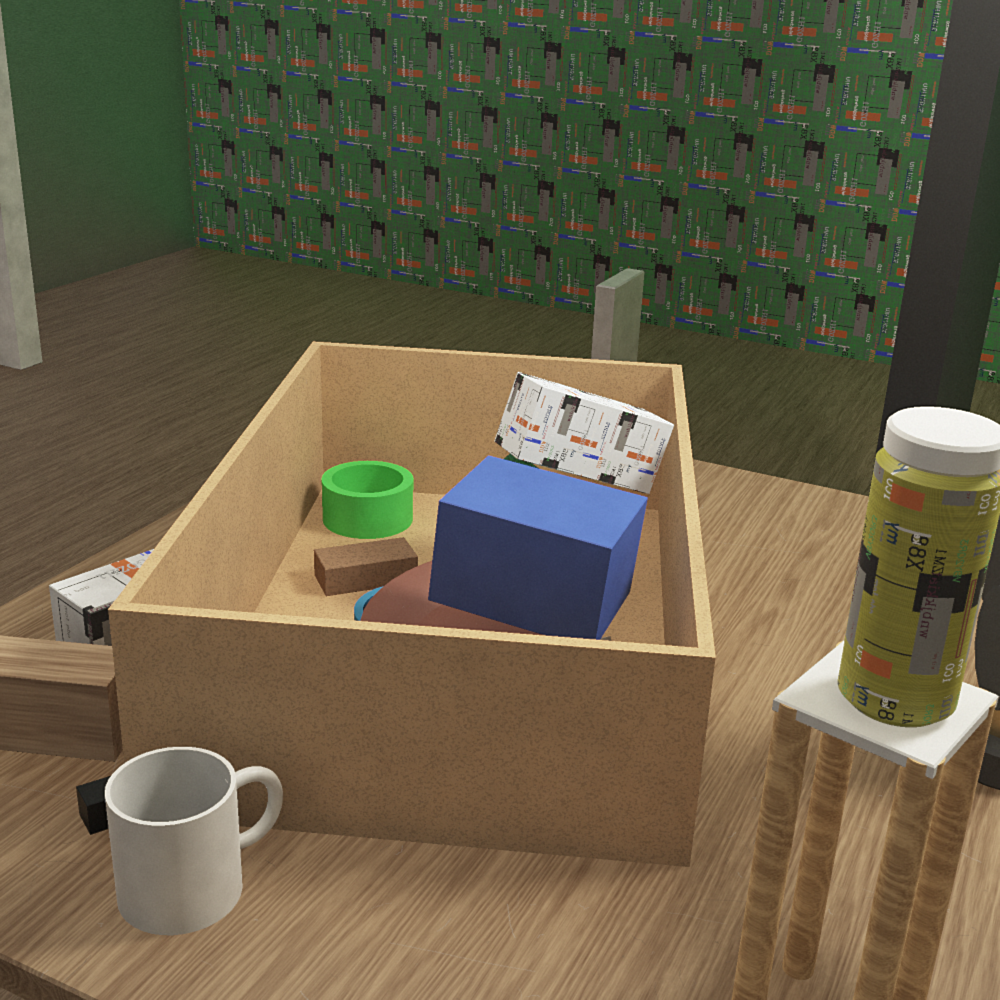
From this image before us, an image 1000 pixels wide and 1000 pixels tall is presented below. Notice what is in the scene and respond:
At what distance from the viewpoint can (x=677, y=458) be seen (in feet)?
3.805

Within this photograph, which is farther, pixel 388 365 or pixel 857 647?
pixel 388 365

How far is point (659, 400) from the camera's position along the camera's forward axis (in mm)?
1368

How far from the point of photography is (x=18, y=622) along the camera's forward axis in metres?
1.154

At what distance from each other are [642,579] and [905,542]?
67.7 centimetres

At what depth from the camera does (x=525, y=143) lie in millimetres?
4467

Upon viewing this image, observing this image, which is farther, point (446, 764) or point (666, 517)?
point (666, 517)

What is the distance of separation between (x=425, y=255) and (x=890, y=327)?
5.682 feet

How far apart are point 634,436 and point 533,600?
274 millimetres

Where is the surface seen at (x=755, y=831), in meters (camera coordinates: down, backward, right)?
(0.241, -0.924, 0.185)

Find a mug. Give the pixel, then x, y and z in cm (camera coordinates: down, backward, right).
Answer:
(184, 854), at (21.9, -78.6, -19.5)

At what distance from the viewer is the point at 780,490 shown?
1.490 metres

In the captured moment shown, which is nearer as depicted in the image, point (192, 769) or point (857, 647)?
point (857, 647)

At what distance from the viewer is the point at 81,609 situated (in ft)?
3.378

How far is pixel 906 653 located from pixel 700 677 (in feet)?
0.731

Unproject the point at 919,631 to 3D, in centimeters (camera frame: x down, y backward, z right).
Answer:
(6.3, -60.8, 20.0)

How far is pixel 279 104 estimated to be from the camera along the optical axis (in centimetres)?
486.4

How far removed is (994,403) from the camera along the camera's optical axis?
3859mm
